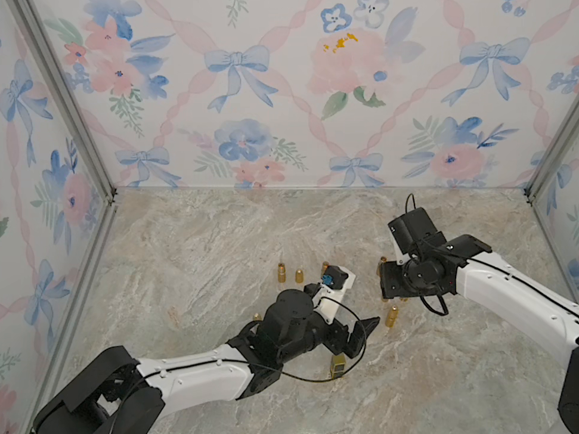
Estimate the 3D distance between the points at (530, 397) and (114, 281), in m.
0.93
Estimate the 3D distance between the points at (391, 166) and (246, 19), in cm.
53.4
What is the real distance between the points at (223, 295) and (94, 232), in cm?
44.4
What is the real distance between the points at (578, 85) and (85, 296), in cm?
124.2
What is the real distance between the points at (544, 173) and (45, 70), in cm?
124.0
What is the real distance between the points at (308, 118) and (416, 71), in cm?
27.0
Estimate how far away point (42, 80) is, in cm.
96.6
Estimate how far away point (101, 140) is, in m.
1.14
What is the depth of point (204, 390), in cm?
54.5
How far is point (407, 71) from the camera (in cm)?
100.1
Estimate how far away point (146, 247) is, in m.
1.11
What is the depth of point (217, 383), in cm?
56.3
